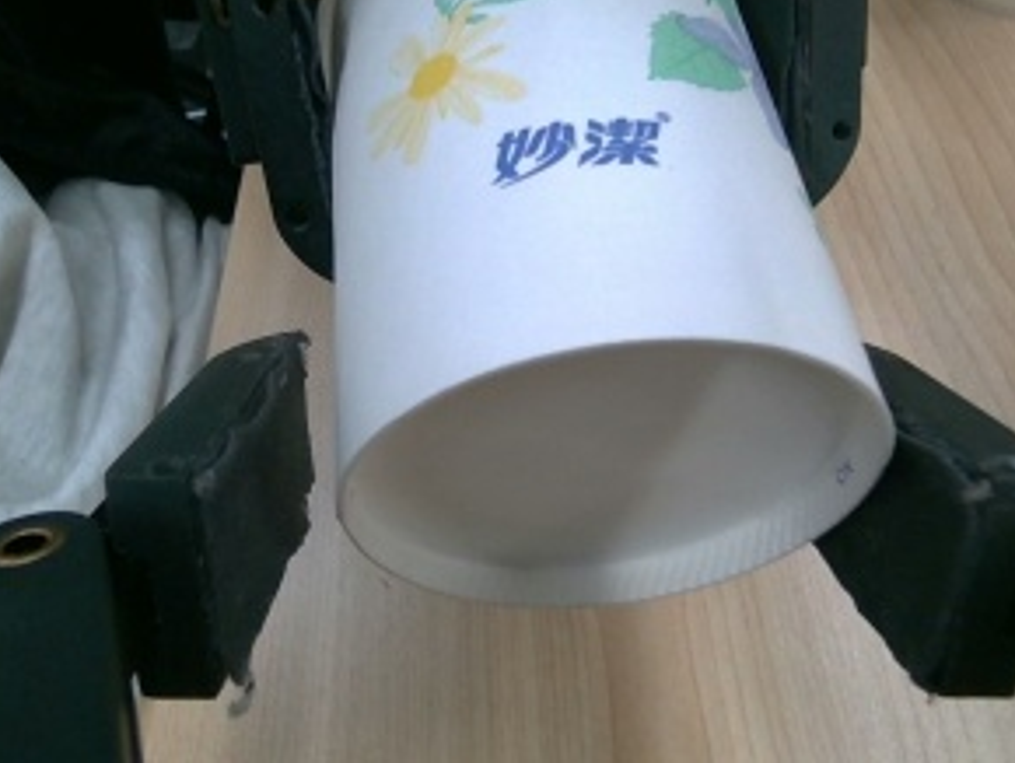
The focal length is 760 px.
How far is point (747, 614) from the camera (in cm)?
17.6
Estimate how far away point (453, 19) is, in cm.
7.3
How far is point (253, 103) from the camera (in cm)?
10.0
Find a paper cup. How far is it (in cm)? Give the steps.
Location: (617, 428)
Endpoints: (339, 268), (825, 251)
Size in the image = sqrt((825 - 339)**2 + (268 - 251)**2) = 486 px
Real size ~ 4.6 cm
Distance from the camera = focal length * real size / size in the image = 760 * 4.6 / 486 = 7.2 cm
